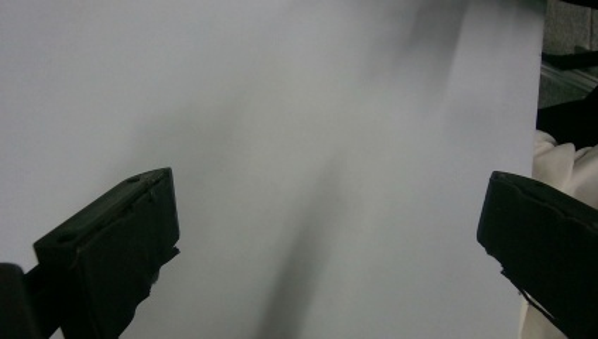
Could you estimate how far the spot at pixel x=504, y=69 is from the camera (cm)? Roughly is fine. 25
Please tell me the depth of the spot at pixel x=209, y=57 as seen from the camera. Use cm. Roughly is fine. 21
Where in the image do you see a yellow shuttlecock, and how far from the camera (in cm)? Not visible.
